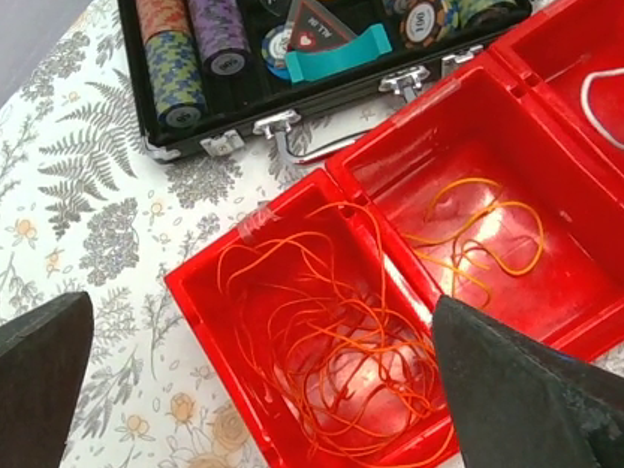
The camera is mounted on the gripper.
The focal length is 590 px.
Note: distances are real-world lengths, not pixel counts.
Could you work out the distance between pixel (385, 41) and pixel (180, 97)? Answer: About 155 millimetres.
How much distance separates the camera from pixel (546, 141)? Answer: It's 344 millimetres away.
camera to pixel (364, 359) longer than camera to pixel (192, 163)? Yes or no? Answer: no
